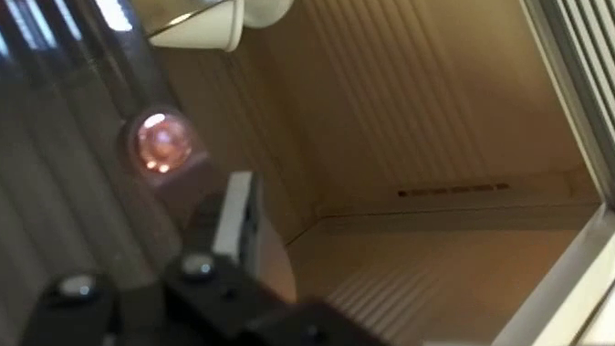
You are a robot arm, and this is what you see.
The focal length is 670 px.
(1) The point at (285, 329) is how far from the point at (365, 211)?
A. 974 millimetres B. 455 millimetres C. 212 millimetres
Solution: B
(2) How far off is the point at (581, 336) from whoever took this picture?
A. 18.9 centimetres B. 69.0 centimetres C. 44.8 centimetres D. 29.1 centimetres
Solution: D
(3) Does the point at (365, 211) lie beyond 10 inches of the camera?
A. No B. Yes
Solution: B
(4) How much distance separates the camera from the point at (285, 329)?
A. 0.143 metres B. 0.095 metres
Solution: B
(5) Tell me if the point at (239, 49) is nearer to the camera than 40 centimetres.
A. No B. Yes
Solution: A
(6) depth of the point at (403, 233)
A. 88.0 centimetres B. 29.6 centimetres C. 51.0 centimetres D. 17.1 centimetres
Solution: C
